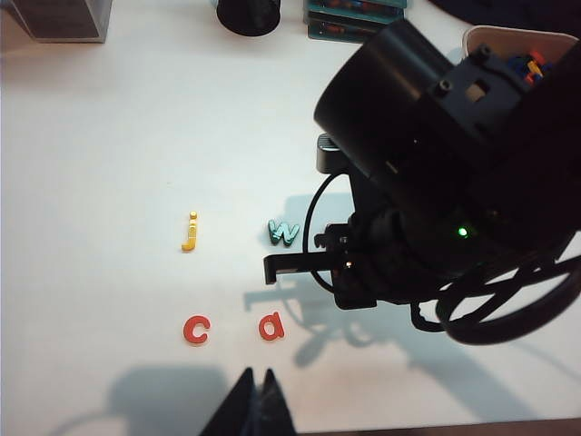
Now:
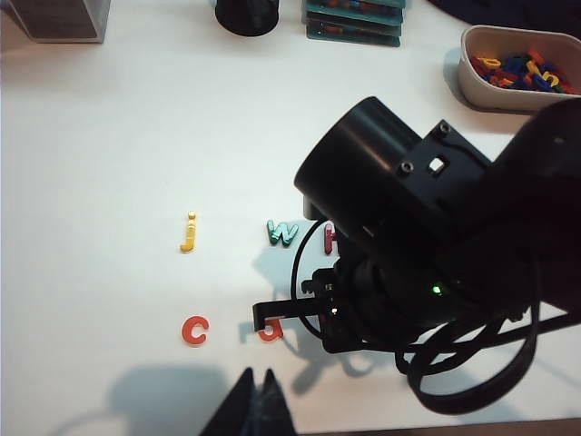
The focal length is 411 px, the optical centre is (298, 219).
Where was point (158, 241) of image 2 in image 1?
[159, 240]
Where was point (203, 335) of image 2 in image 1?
[205, 335]
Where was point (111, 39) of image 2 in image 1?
[112, 38]
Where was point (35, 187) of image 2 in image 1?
[36, 186]
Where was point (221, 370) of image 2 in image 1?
[222, 370]
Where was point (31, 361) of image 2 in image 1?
[31, 360]
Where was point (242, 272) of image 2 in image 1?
[243, 272]
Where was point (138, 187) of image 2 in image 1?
[139, 186]
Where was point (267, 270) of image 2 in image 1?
hidden
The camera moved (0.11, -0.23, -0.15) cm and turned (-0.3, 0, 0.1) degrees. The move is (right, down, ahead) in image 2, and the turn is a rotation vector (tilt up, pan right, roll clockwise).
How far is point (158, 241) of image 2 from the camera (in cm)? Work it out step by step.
In image 1: (159, 240)
Lens distortion: small
Corrected for the turn = (159, 240) rotated by (0.3, 0, -0.1) degrees = (159, 238)
Parallax in y = 238 - 241 = -3 px, too small to triangulate
Depth by eye ~ 40.4 cm
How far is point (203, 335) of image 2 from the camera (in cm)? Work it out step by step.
In image 1: (205, 335)
Lens distortion: small
Corrected for the turn = (205, 335) rotated by (0.3, 0, -0.1) degrees = (205, 333)
Parallax in x = 205 - 203 = 2 px, too small to triangulate
Depth by eye ~ 36.7 cm
